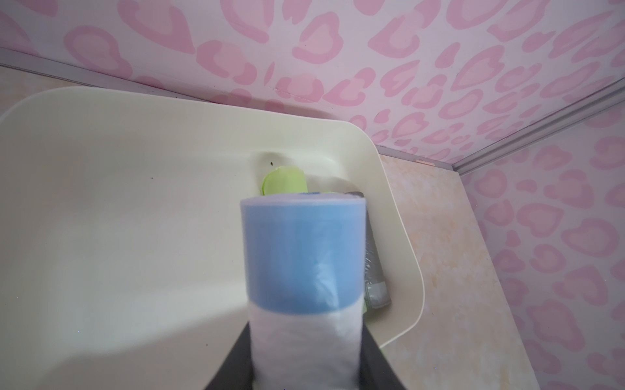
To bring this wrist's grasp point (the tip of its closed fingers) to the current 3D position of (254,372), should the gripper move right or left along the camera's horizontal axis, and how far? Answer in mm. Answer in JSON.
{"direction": "left", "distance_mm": 17}

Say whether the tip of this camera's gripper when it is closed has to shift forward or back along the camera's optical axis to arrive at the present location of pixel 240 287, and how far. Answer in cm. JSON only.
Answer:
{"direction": "forward", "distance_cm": 14.7}

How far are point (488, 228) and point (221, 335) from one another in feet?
2.208

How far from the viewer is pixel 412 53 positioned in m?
0.301

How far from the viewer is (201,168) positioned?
10.49 inches

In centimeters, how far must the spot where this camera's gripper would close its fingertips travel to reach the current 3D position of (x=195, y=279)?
17.5

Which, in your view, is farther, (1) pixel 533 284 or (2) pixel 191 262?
(1) pixel 533 284

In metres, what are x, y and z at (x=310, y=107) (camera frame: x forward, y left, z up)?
(0.366, -0.008, 0.136)

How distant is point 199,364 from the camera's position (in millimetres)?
204

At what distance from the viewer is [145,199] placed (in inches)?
8.99

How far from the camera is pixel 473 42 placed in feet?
0.982

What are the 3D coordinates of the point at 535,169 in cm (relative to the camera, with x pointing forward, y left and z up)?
(50.7, -53.6, 5.5)

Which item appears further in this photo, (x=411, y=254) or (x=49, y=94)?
(x=411, y=254)

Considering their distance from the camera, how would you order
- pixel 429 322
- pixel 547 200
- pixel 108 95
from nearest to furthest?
pixel 108 95 < pixel 429 322 < pixel 547 200

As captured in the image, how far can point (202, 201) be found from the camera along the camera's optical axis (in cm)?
25.4

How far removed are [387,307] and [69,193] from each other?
36.2 centimetres

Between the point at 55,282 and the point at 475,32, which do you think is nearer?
the point at 55,282

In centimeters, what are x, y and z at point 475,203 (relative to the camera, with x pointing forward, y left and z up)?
(60.7, -47.2, -2.5)

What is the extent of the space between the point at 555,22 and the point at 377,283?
0.397 meters

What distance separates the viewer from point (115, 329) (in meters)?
0.186

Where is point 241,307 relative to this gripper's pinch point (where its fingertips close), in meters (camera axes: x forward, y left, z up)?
(0.141, 0.069, -0.065)

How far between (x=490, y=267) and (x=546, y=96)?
0.348 m

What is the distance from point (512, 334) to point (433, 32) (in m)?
0.567

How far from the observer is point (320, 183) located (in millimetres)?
348

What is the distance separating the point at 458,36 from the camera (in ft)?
0.949

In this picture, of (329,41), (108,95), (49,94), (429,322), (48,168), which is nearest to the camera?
(49,94)

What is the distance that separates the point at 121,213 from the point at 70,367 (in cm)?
11.8
